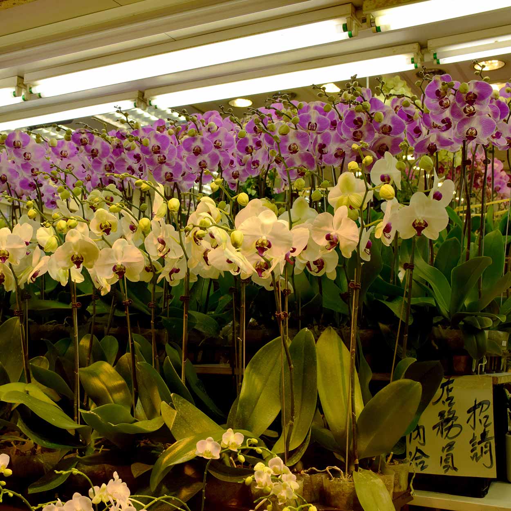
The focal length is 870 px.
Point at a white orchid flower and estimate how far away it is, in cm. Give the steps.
Pixel: (265, 235)
Endpoints: (238, 228), (292, 242)
Size in pixels = √((292 - 238)² + (242 - 228)²) = 56 px
Physical size ≈ 9.5 cm
Depth = focal length × physical size / size in pixels = 870 × 9.5 / 56 = 147.6 cm
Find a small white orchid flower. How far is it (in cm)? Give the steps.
Pixel: (422, 218)
Endpoints: (397, 225), (447, 211)
Size in pixels = √((447 - 397)² + (225 - 211)²) = 52 px
Physical size ≈ 9.3 cm
Depth = focal length × physical size / size in pixels = 870 × 9.3 / 52 = 155.6 cm
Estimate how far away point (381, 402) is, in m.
1.546
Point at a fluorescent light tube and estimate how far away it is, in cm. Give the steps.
Pixel: (195, 57)
Endpoints: (32, 90), (348, 34)
Size in pixels = √((348 - 32)² + (90 - 34)²) = 321 px
Physical size ≈ 117.3 cm
Depth = focal length × physical size / size in pixels = 870 × 117.3 / 321 = 317.9 cm
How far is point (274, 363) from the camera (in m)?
1.655
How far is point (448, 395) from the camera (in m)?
1.786
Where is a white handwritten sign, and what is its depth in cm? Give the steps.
Pixel: (456, 430)
Endpoints: (440, 473), (476, 375)
Size in pixels = √((476 - 440)² + (473 - 375)²) = 104 px
Physical size ≈ 21.4 cm
Depth = focal length × physical size / size in pixels = 870 × 21.4 / 104 = 179.0 cm
